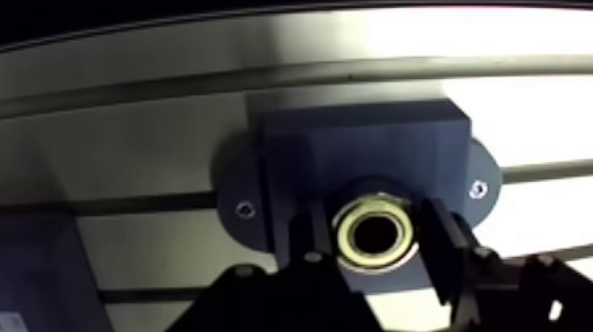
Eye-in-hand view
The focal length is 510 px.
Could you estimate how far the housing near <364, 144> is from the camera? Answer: 17.6 cm.
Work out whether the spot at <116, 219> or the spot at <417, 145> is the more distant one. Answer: The spot at <116, 219>.
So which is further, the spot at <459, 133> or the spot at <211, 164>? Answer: The spot at <211, 164>.
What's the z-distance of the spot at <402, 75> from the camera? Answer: 19.6 cm.
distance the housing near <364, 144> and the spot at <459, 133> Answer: 3.5 cm.
